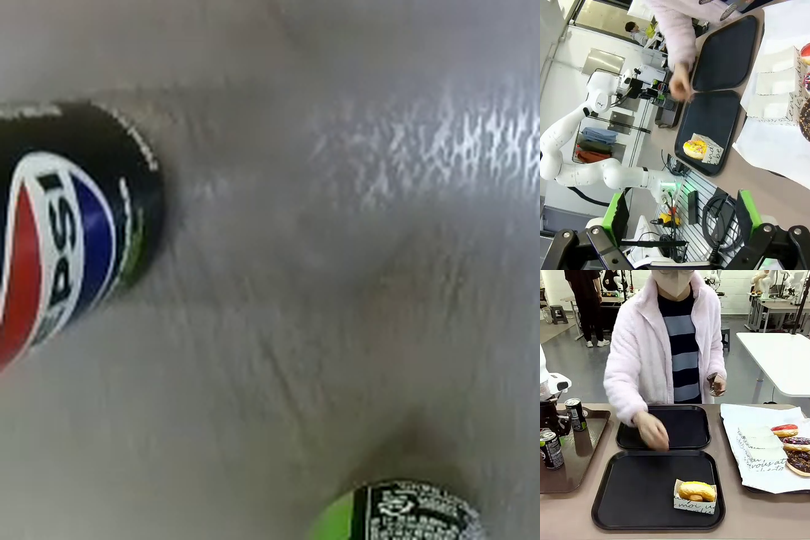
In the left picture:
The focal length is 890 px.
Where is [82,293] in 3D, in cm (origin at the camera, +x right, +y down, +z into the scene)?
(-3.5, 0.4, 16.3)

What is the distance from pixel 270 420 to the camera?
0.220 meters

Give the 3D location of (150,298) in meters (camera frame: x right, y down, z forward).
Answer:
(-0.030, 0.007, 0.220)

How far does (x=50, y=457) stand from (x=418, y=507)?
0.105 meters

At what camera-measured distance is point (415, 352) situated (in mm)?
210

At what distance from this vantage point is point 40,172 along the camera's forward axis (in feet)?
0.490

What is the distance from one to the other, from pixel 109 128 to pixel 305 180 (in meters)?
0.048

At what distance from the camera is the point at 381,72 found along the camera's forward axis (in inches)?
7.87

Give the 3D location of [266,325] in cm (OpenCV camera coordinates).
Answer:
(-0.1, 1.3, 21.6)

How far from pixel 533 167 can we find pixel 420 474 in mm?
80

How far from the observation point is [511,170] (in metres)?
0.199

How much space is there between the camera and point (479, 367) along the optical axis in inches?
8.19

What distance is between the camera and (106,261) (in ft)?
0.564

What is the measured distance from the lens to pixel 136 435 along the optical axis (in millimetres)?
228

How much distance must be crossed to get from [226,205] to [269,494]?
7.5 centimetres

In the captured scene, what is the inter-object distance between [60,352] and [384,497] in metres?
0.093

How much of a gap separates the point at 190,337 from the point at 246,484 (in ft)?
0.135

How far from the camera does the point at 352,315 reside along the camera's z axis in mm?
211
